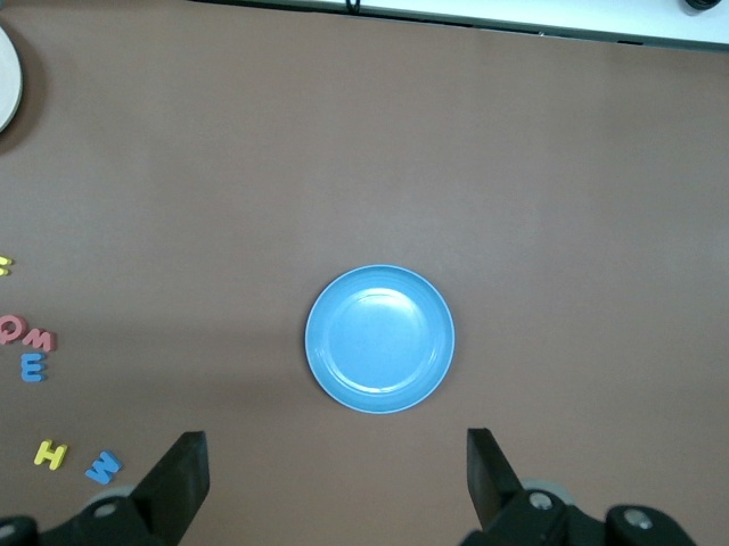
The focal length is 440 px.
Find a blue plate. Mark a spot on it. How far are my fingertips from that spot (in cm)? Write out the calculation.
Where the fingertips would meet: at (338, 434), depth ≈ 16.4 cm
Blue plate: at (381, 334), depth ≈ 59.4 cm
Forward = object depth - fingertip depth = 59.4 - 16.4 = 43.0 cm
Right of the fingertips ≈ 2.9 cm
Down from the fingertips ≈ 2.1 cm
Total distance = √(forward² + right² + down²) = √(43.0² + 2.9² + 2.1²) = 43.1 cm
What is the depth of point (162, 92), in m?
0.591
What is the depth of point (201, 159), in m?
0.593
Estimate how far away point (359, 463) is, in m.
0.600
